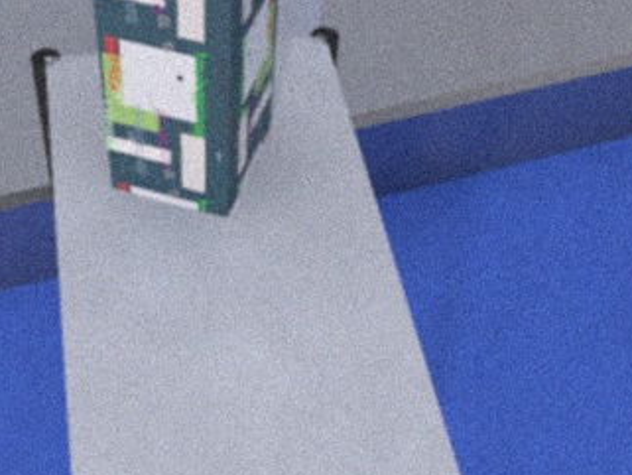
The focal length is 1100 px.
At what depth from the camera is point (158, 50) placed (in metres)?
0.492

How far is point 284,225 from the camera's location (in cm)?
55.9

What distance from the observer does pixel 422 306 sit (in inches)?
44.77

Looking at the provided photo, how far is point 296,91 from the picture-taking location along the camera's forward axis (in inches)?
24.74

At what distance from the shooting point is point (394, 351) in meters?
0.510

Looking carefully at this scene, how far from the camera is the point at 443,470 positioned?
1.540ft

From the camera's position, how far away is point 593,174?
128.7 centimetres

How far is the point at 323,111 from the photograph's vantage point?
2.030 feet

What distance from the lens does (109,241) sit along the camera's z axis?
543mm
